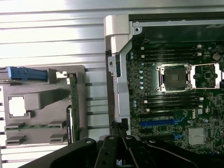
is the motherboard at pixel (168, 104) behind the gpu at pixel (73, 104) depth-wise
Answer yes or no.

Yes.

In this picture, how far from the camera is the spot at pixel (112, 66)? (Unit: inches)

About 8.8 in.

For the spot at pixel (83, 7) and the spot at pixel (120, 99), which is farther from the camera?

The spot at pixel (83, 7).

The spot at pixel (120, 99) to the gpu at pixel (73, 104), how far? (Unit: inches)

About 5.4 in.

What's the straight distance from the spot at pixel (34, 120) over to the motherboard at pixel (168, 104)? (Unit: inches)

About 14.1 in.

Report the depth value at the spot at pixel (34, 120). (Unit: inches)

About 14.5 in.

